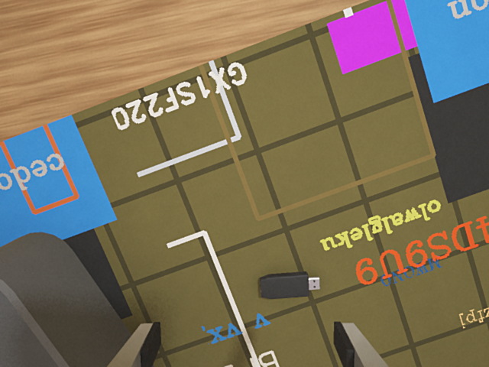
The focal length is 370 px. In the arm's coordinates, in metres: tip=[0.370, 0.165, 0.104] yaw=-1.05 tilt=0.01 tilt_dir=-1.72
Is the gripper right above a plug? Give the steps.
Plug: pixel (288, 285)
Going straight down, the gripper lands at: (244, 234)
Gap right in the image ≈ 0.026 m
Gap up in the image ≈ -0.030 m
Image right, in the arm's axes = (cos(yaw), sin(yaw)) = (cos(-1.05), sin(-1.05)) = (0.498, -0.867)
Image up, in the arm's axes = (-sin(yaw), cos(yaw)) = (0.867, 0.498)
Move = gap right × image right + gap up × image up = 0.026 × (0.498, -0.867) + (-0.030) × (0.867, 0.498) = (-0.013, -0.037) m
Goal = tip + move = (0.370, 0.165) + (-0.013, -0.037) = (0.357, 0.128) m
Distance to move = √((-0.013)² + (-0.037)²) = 0.039 m
Lined up (within 0.02 m)? 0.039 ≥ 0.02, so no
